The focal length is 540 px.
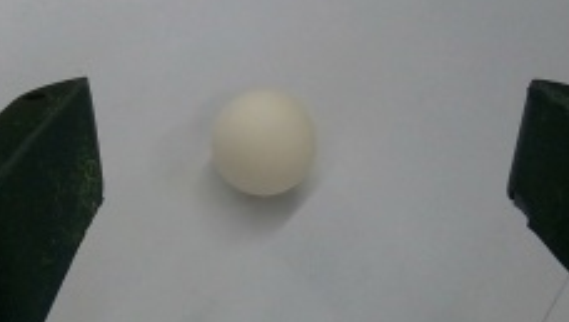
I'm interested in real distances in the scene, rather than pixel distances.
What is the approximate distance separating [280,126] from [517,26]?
0.19m

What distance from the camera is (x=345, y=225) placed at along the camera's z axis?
218mm

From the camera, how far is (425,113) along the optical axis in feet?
0.85

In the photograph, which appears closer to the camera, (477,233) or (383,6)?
(477,233)

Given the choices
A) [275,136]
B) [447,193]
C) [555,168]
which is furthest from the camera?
[447,193]

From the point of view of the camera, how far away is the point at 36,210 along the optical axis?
3.12 inches

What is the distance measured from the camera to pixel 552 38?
30.6 centimetres

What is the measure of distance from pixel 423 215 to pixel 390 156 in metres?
0.03

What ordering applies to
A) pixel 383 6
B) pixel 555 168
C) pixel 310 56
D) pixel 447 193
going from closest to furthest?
1. pixel 555 168
2. pixel 447 193
3. pixel 310 56
4. pixel 383 6

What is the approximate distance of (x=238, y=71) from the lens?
0.25m

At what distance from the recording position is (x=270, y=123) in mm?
192

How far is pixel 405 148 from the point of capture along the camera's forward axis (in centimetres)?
24.5

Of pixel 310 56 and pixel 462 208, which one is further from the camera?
pixel 310 56

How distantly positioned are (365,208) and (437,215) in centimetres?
3.2

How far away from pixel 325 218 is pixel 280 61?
82 millimetres

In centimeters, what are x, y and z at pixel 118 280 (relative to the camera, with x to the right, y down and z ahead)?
(-5.8, 4.2, 18.9)

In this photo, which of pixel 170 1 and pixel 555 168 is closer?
pixel 555 168

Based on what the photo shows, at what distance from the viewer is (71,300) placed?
0.600ft

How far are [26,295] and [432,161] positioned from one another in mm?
198

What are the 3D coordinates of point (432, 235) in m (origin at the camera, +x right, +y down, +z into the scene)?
(0.061, 0.031, 0.225)

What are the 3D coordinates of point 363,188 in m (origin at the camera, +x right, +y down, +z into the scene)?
(0.033, 0.012, 0.229)

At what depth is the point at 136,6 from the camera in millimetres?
256

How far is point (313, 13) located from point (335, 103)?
57mm
